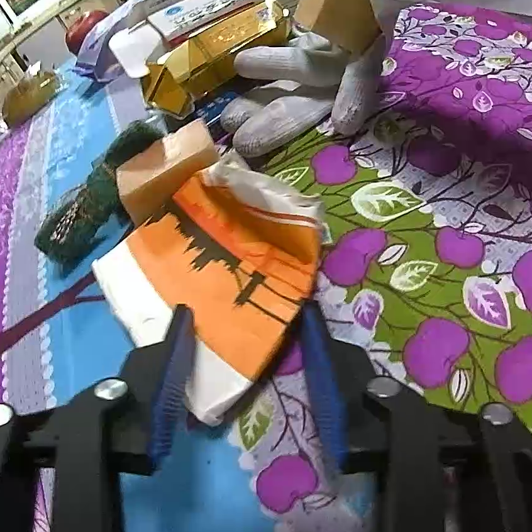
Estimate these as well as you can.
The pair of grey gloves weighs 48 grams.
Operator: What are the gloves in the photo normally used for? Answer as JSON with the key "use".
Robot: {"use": "protecting the hands"}
Operator: Please tell me the depth of the green scourer at (82, 211) as seen from the camera. Answer in centimeters.
Robot: 18.5
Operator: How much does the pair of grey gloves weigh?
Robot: 48 grams
Operator: How long do you think the orange sponge at (167, 173) is? Answer in centimeters.
Robot: 4.9
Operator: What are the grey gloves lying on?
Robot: a patterned tablecloth
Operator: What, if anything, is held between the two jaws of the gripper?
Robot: nothing clearly held
